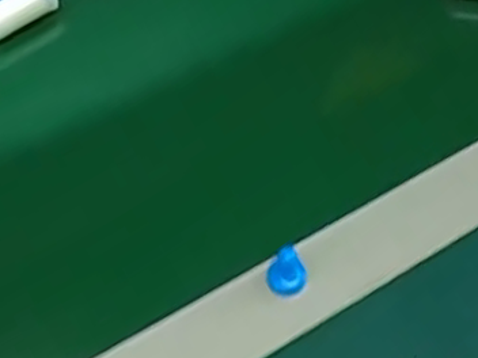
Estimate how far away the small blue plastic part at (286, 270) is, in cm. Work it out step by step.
Edges: (286, 245), (286, 296)
True size ≈ 2.4 cm
Size in pixels = 296 - 245 = 51 px
Focal length ≈ 860 px
Distance = focal length · true size / size in pixels = 860 · 2.4 / 51 = 40.5 cm
